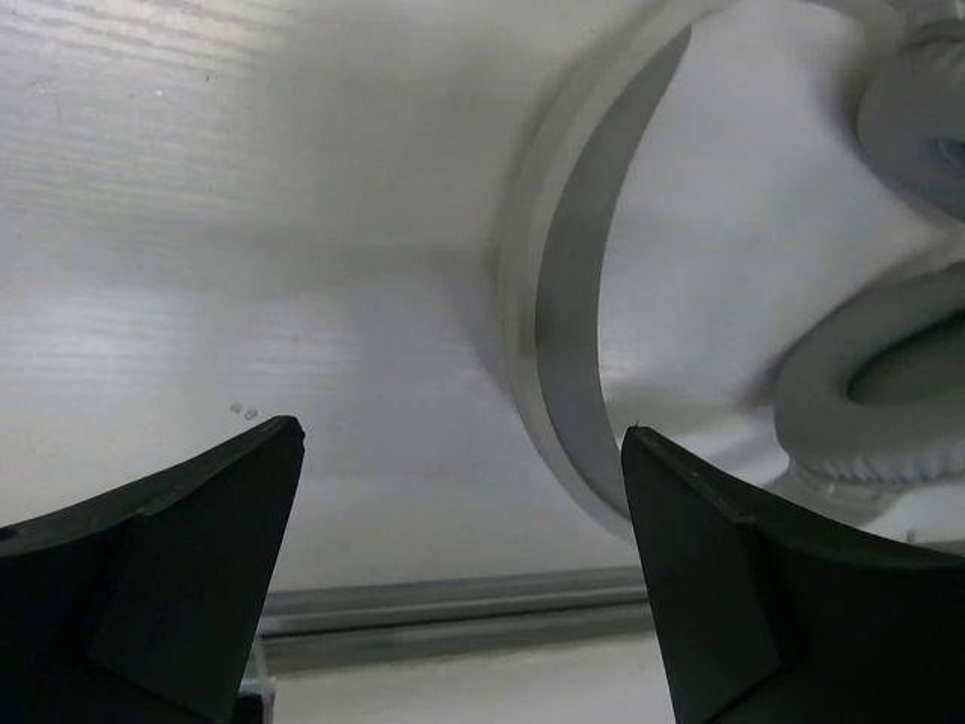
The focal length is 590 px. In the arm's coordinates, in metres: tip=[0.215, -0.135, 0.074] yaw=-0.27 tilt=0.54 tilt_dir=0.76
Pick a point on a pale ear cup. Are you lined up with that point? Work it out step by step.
Pale ear cup: at (912, 104)
Spot straight below the gripper: (412, 342)
Offset right in the picture ≈ 0.147 m
Offset up in the picture ≈ 0.077 m
Picture right, in the arm's axes = (cos(yaw), sin(yaw)) = (cos(-0.27), sin(-0.27)) = (0.964, -0.267)
Picture up, in the arm's axes = (-sin(yaw), cos(yaw)) = (0.267, 0.964)
Move = offset right × picture right + offset up × picture up = 0.147 × (0.964, -0.267) + 0.077 × (0.267, 0.964) = (0.162, 0.035) m
Goal = tip + move = (0.215, -0.135) + (0.162, 0.035) = (0.377, -0.100) m
Length of the move = √(0.162² + 0.035²) = 0.166 m
Lined up (within 0.02 m)? 0.166 ≥ 0.02, so no
